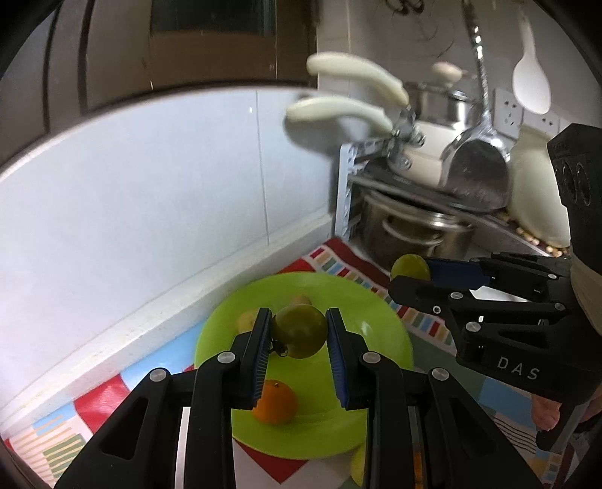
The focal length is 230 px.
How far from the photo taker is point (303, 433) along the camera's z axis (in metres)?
0.150

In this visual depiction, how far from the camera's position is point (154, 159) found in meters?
0.157

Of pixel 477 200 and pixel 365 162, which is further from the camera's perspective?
pixel 365 162

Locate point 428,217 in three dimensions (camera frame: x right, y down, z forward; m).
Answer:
(0.154, -0.044, 0.241)

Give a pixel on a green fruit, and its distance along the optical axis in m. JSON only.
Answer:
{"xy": [299, 331], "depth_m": 0.104}

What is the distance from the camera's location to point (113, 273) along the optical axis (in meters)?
0.163

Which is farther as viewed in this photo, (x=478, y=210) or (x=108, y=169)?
(x=478, y=210)

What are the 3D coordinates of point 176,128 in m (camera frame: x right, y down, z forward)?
(-0.106, -0.110, 0.159)

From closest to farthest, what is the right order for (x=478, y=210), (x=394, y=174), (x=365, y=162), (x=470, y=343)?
1. (x=470, y=343)
2. (x=478, y=210)
3. (x=394, y=174)
4. (x=365, y=162)

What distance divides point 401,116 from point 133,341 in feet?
1.428

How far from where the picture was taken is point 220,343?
22.0 cm

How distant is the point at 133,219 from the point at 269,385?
182 millimetres

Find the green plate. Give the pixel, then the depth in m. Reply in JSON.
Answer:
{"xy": [332, 423], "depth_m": 0.158}

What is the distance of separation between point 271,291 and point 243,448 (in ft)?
0.606

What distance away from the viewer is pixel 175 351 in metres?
0.212

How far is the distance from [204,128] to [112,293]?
0.591 ft

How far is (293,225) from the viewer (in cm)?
33.5

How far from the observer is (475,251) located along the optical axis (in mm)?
368

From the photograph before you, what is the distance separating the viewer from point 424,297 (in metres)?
0.111
